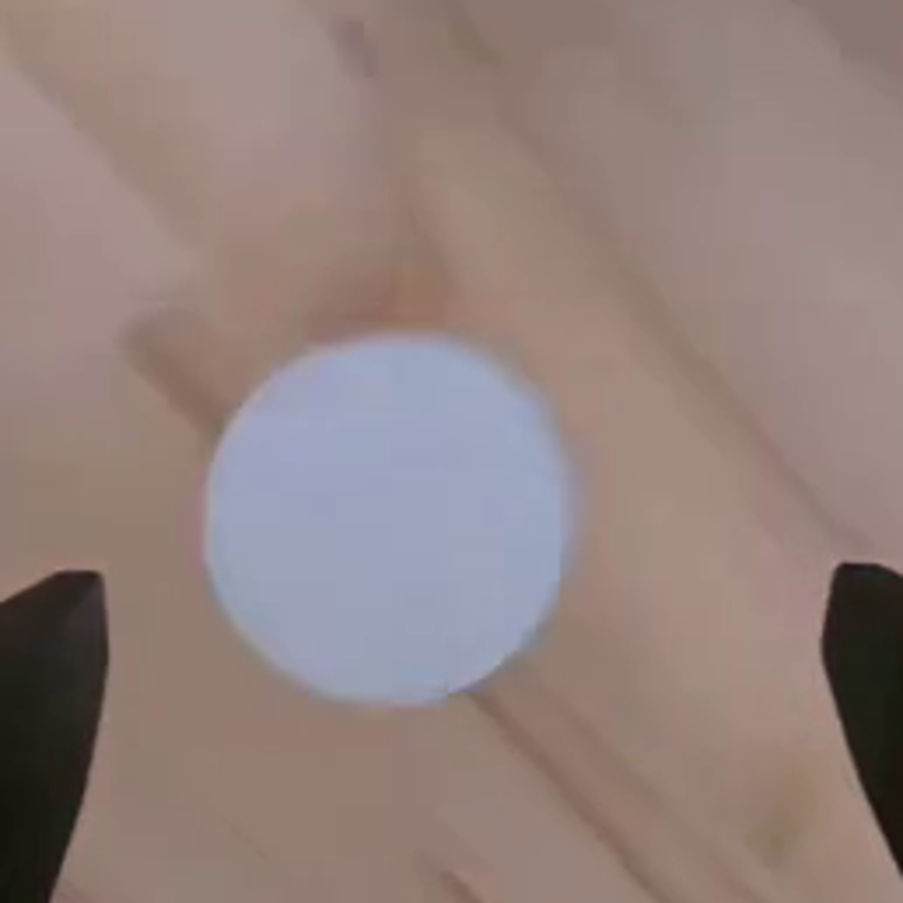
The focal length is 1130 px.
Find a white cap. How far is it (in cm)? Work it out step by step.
Position in the image: (390, 512)
Edges: (204, 519), (575, 519)
Size in pixels = 575 - 204 = 371 px
Real size ≈ 4.5 cm
Depth = focal length * real size / size in pixels = 1130 * 4.5 / 371 = 13.7 cm
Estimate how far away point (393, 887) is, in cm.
20.3
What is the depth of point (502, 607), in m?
0.139
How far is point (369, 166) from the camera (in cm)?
19.8
